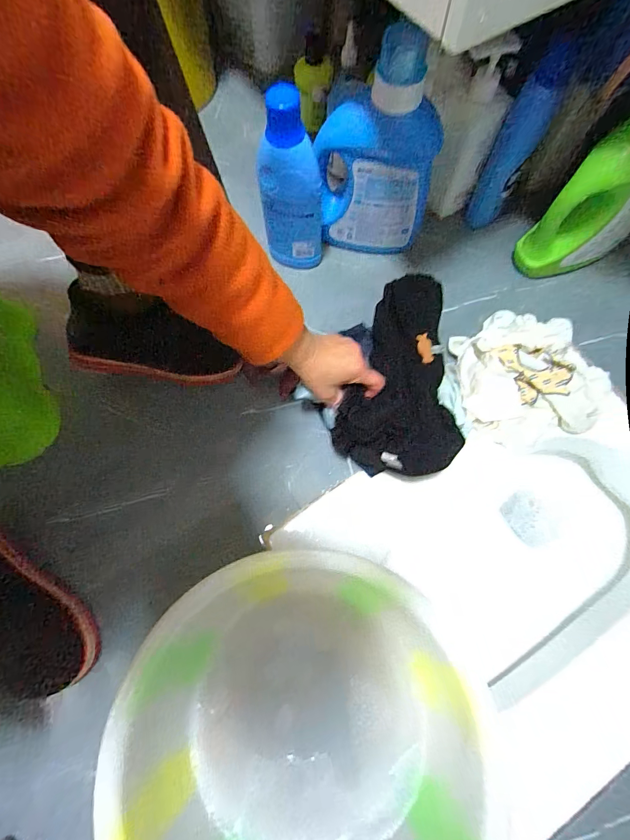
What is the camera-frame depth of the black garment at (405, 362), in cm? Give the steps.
Edges: (389, 282), (417, 478)
Real span across the line of sight ≈ 27.8 cm
Span in the image = √((417 - 389)² + (478 - 282)²) = 198 px
Focal length ≈ 380 px
Depth = focal length × real span / span in the image = 380 × 27.8 / 198 = 53.4 cm
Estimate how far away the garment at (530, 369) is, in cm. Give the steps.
Edges: (456, 378), (609, 379)
Real span across the line of sight ≈ 22.2 cm
Span in the image = √((609 - 456)² + (379 - 378)²) = 153 px
Depth = focal length × real span / span in the image = 380 × 22.2 / 153 = 55.1 cm
